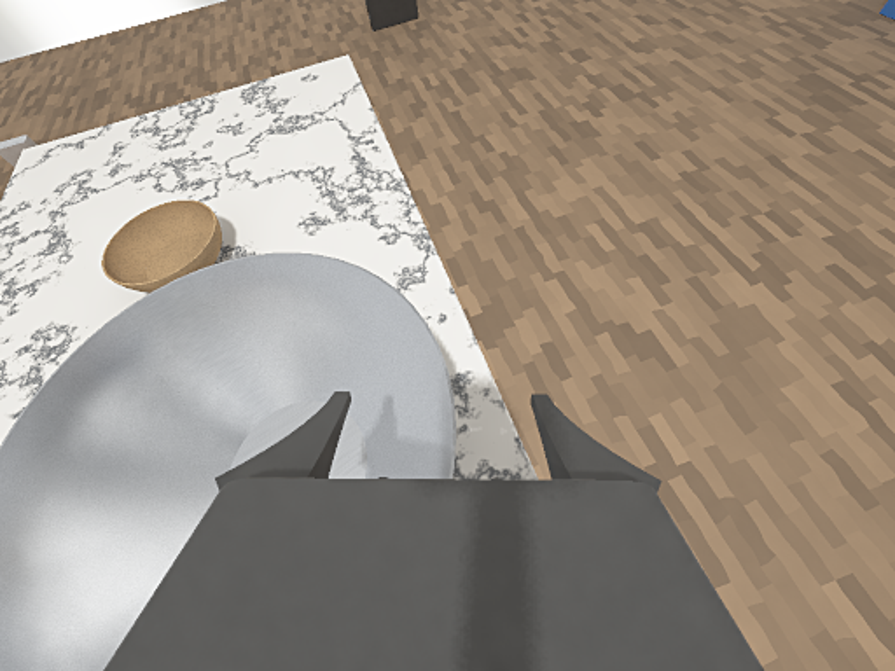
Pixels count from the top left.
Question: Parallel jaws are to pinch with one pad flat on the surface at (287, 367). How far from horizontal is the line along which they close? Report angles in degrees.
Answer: roughly 47 deg

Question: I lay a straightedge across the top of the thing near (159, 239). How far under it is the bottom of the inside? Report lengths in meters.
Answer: roughly 0.03 metres

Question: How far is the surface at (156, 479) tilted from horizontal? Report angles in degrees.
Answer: roughly 46 deg

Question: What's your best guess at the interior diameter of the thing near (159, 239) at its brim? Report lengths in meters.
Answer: roughly 0.11 metres

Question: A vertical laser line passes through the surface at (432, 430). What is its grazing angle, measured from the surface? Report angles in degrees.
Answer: roughly 33 deg

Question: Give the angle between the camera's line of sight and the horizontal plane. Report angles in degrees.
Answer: roughly 60 deg

